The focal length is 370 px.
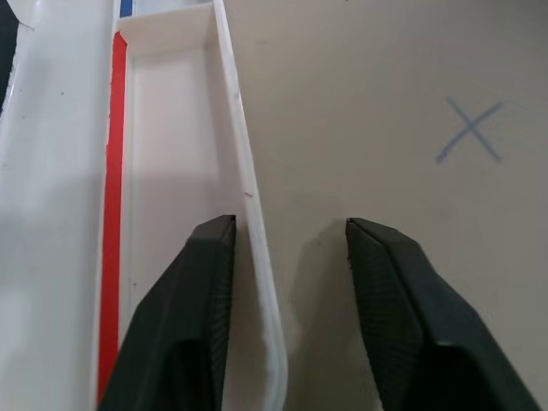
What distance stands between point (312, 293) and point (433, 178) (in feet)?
0.17

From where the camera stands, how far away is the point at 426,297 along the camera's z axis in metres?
0.07

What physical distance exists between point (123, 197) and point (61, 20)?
0.09 meters

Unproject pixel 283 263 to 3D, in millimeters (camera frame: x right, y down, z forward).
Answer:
(3, 15, 98)

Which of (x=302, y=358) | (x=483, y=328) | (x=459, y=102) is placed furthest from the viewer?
(x=459, y=102)

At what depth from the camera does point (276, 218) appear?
10.4 cm

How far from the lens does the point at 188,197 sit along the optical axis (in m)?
0.11

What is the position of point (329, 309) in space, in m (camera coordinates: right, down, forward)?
(0.014, 0.026, 0.091)

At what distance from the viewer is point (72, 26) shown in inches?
5.72

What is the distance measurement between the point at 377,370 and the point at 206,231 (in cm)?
5.1

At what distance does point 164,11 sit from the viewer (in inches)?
5.49

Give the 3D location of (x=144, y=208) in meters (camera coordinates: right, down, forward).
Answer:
(-0.040, 0.001, 0.114)

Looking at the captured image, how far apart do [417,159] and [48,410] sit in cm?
12.1

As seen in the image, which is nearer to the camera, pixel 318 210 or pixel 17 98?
pixel 318 210

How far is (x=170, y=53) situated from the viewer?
146 mm

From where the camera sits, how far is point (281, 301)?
0.09m

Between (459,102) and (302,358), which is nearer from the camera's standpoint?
(302,358)

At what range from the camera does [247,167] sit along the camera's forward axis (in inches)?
4.21

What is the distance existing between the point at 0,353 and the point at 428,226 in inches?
4.69

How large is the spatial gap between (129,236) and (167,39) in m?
0.08

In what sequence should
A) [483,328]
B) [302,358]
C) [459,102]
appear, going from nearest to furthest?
1. [483,328]
2. [302,358]
3. [459,102]

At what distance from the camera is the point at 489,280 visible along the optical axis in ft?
0.30

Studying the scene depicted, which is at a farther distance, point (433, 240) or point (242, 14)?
point (242, 14)
